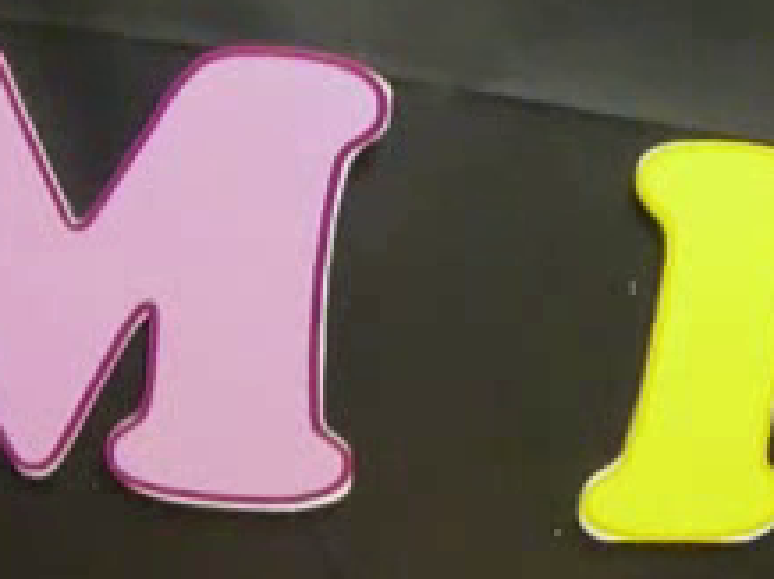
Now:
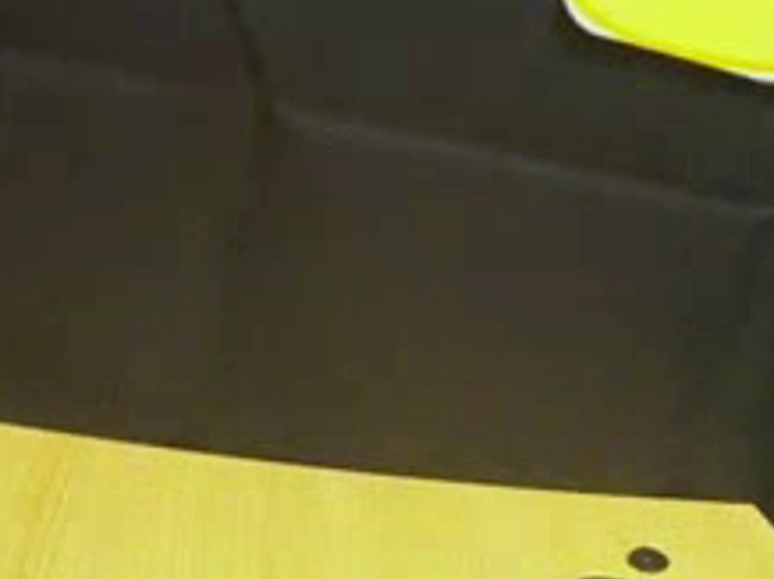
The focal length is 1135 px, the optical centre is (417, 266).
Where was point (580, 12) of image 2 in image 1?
[593, 527]
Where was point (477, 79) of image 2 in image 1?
[519, 575]
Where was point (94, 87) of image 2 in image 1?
out of view
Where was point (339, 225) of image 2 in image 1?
out of view
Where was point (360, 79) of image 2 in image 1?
out of view
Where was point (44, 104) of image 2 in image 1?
out of view
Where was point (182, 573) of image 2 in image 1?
out of view
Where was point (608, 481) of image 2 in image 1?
out of view
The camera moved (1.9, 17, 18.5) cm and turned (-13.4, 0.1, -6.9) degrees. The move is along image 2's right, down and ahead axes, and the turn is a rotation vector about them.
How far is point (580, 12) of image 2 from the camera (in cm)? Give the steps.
In image 1: (593, 527)
Lens distortion: too large to triangulate
Depth by eye: about 55.1 cm
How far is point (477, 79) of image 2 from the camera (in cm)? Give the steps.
In image 1: (519, 575)
Lens distortion: too large to triangulate
Depth by eye: about 56.4 cm
